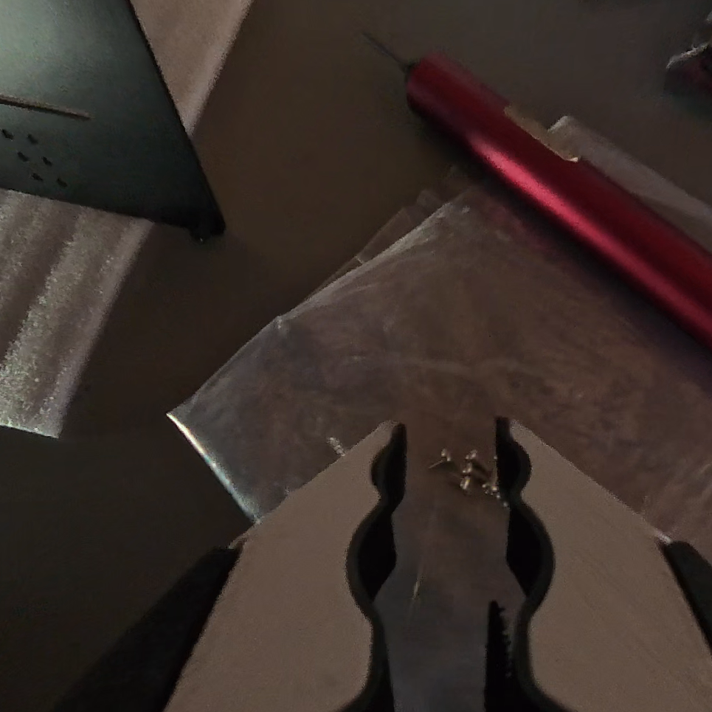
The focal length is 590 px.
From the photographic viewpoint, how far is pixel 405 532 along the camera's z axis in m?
0.165

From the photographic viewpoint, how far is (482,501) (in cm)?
16.2

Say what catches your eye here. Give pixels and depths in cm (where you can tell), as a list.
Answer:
- red pen-shaped screwdriver (624,223): 17.2 cm
- flat clear plastic bag (632,392)

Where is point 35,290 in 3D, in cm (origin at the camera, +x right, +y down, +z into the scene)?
(-11.2, -1.7, 25.1)

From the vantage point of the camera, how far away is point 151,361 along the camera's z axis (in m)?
0.223

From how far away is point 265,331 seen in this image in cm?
20.5

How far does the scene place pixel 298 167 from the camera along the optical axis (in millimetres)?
244

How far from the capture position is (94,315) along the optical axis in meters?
0.238

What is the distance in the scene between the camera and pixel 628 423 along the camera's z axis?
160 mm

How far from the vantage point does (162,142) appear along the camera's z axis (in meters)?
0.217
